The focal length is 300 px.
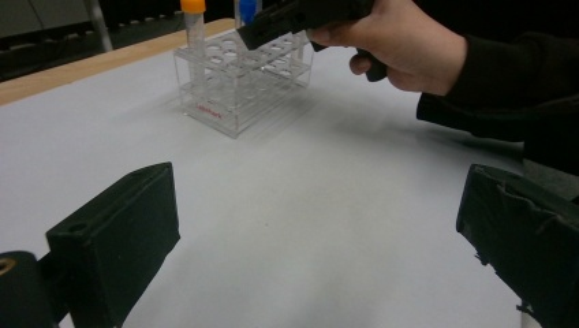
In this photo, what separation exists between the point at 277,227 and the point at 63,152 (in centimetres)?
21.3

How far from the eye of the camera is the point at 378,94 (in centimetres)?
41.6

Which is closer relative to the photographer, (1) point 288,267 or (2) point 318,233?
(1) point 288,267

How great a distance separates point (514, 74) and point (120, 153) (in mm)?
364

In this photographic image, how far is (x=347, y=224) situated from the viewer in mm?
244

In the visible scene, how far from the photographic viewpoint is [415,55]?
262mm

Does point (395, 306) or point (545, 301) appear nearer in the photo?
point (545, 301)

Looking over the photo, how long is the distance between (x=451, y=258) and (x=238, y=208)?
0.173 metres

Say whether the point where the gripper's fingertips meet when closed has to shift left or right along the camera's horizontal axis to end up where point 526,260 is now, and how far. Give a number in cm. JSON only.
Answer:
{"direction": "right", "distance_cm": 4.5}

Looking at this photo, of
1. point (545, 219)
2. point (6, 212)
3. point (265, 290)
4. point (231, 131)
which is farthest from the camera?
point (231, 131)

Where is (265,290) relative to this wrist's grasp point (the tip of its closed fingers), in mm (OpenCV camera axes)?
(-26, 76, 83)

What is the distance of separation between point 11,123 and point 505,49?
1.555 ft

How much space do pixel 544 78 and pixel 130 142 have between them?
38.2cm

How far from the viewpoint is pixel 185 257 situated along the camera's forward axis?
8.22 inches

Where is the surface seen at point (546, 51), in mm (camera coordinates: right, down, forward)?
(218, -96, 249)

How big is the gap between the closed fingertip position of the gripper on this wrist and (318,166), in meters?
0.182

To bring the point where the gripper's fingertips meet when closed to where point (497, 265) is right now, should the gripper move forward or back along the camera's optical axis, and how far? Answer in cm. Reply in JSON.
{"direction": "back", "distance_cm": 3.9}

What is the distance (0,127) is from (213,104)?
208 mm

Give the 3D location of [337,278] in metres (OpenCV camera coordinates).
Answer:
(0.034, 0.080, 0.209)

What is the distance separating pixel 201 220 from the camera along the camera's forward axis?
0.233m

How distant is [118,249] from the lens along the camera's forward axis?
0.064 m

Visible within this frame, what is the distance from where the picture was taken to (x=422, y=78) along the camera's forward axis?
0.919 feet

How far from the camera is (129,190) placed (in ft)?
0.233

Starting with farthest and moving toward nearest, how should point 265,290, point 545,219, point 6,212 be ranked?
point 6,212 → point 265,290 → point 545,219

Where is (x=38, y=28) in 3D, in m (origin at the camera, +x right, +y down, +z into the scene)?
(-1.176, -0.640, 1.382)

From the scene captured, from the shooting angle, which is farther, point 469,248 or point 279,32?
point 279,32

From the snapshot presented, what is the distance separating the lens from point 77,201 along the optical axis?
0.770 ft
